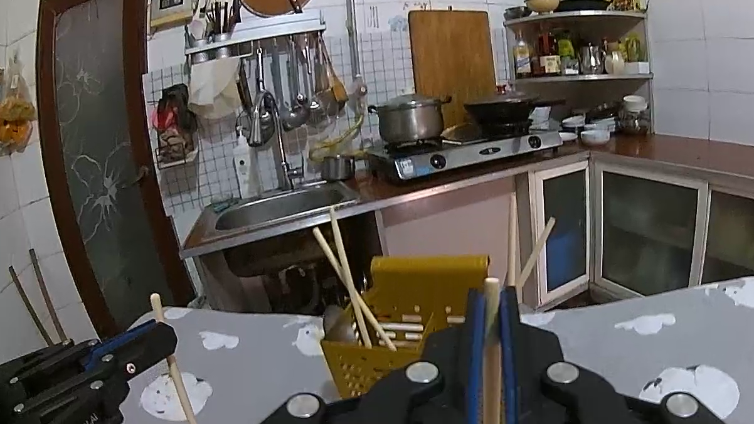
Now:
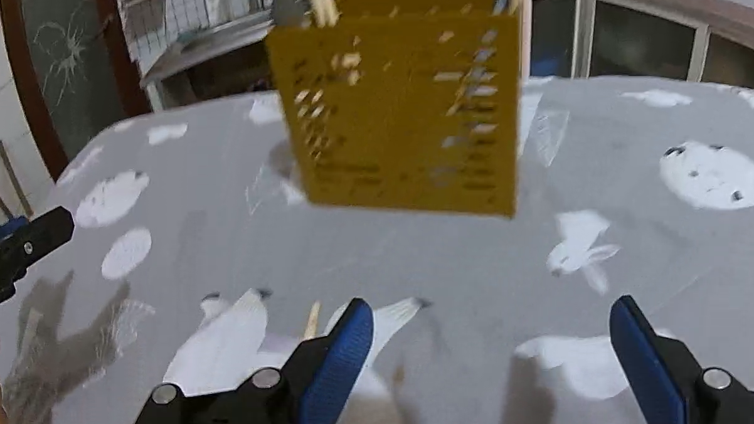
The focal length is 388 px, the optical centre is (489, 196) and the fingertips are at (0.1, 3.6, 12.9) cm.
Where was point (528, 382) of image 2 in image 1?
out of view
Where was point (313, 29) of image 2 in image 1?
[357, 345]
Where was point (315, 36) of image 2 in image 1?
[358, 351]
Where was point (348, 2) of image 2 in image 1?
[380, 297]
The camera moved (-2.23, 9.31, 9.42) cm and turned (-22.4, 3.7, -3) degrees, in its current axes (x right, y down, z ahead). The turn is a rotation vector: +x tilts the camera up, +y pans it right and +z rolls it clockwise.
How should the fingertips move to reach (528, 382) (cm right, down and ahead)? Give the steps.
Same point in image 1: out of view, so can't triangulate
Depth ≈ 16.3 cm
Right of the camera ≈ 1.8 cm
Down from the camera ≈ 8.6 cm
Offset = (right, down, depth) − fingertips = (1.8, 8.6, 16.3) − (0.1, 3.6, 12.9) = (1.7, 5.0, 3.4) cm
Between the fingers? no
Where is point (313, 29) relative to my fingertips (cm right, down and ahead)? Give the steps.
Same point in image 1: (357, 345)
Lens distortion: too large to triangulate
Depth ≈ 18.5 cm
Right of the camera ≈ -9.8 cm
Down from the camera ≈ -9.3 cm
Offset = (right, down, depth) − fingertips = (-9.8, -9.3, 18.5) − (0.1, 3.6, 12.9) = (-9.9, -12.9, 5.6) cm
Between the fingers? no
